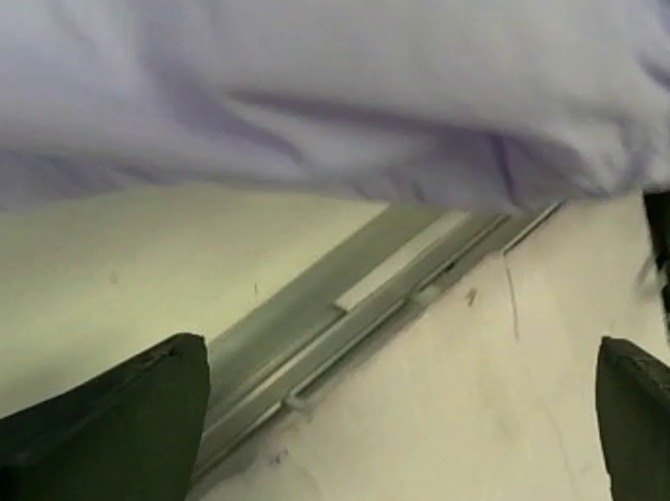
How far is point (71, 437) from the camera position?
99 millimetres

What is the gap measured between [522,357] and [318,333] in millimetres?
107

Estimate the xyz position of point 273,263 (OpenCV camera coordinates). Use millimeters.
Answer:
(-20, 4, 259)

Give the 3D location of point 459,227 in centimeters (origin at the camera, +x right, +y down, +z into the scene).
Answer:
(4.9, -0.9, 30.0)

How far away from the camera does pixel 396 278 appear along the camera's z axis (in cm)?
28.8

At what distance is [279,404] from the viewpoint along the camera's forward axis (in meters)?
0.269

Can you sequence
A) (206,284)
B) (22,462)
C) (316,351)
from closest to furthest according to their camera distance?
(22,462)
(206,284)
(316,351)

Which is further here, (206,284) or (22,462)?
(206,284)

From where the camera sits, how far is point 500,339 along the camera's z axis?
1.059 ft

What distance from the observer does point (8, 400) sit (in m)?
0.221

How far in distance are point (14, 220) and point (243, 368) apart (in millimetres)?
86

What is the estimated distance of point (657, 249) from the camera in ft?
1.234

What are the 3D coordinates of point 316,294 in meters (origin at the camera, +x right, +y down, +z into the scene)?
(-0.006, 0.015, 0.270)

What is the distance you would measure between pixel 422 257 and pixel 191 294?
9.2 cm

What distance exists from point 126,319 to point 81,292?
0.016m

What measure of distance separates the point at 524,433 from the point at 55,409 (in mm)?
273

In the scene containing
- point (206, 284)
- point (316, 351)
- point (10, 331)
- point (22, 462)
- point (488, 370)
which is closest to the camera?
point (22, 462)

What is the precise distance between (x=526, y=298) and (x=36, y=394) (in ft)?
0.643

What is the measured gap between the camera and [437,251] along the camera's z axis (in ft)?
0.972

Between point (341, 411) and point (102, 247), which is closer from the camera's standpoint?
point (102, 247)

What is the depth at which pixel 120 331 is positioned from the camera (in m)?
0.235

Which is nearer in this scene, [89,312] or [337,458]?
[89,312]

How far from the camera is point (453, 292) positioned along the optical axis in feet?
0.991
